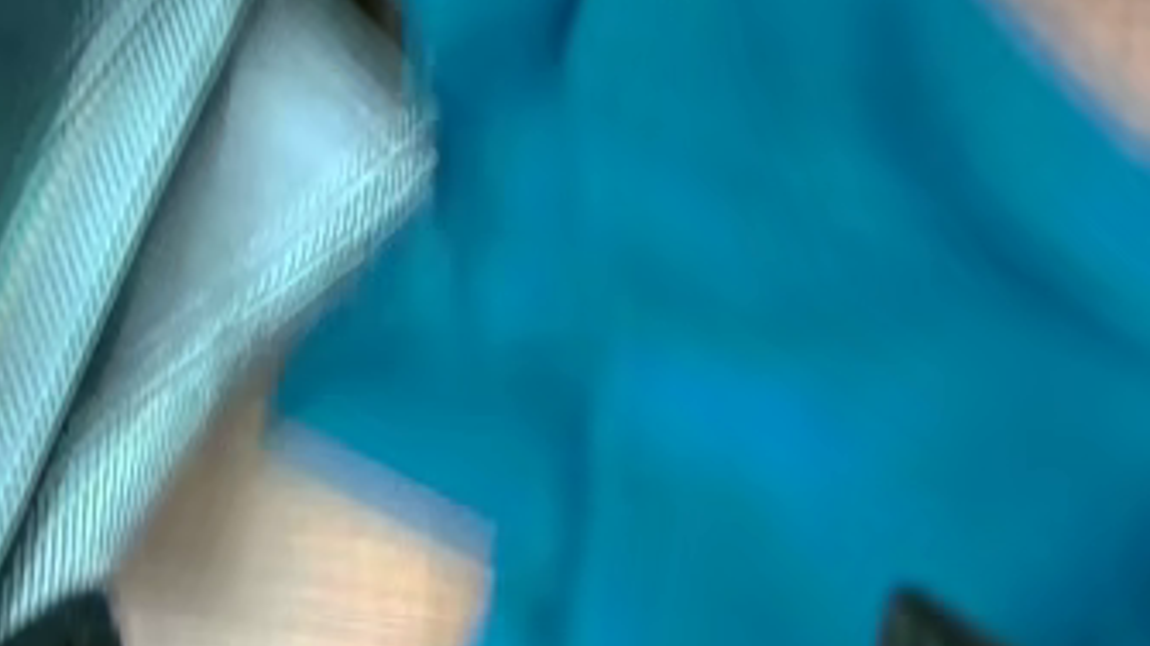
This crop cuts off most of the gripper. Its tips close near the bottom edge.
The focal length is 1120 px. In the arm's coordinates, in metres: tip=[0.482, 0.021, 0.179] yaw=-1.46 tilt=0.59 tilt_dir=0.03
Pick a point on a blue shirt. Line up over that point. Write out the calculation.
Blue shirt: at (956, 383)
Spot straight below the gripper: (462, 480)
Offset right in the image: about 0.131 m
Offset up in the image: about 0.026 m
Image right, in the arm's axes = (cos(yaw), sin(yaw)) = (cos(-1.46), sin(-1.46)) = (0.111, -0.994)
Image up, in the arm's axes = (-sin(yaw), cos(yaw)) = (0.994, 0.111)
Move = offset right * image right + offset up * image up = 0.131 * (0.111, -0.994) + 0.026 * (0.994, 0.111) = (0.040, -0.127) m
Target = tip + move = (0.482, 0.021) + (0.040, -0.127) = (0.522, -0.106) m
Length of the move = sqrt(0.040^2 + (-0.127)^2) = 0.133 m
Lined up already (within 0.02 m)? 0.133 >= 0.02, so no
